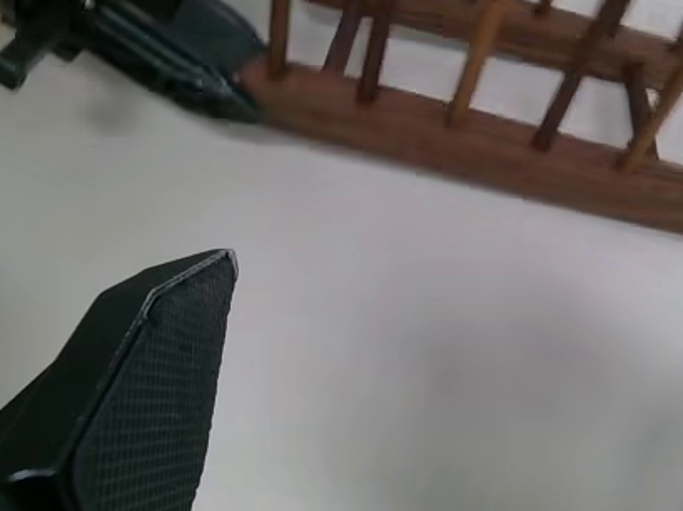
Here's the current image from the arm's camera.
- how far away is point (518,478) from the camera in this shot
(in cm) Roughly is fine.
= 21
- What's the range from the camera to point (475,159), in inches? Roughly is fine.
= 11
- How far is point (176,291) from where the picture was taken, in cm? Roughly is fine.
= 8
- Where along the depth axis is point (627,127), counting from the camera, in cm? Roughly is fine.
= 31
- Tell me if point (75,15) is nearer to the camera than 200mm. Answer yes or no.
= no
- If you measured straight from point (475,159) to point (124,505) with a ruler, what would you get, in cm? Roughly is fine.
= 23
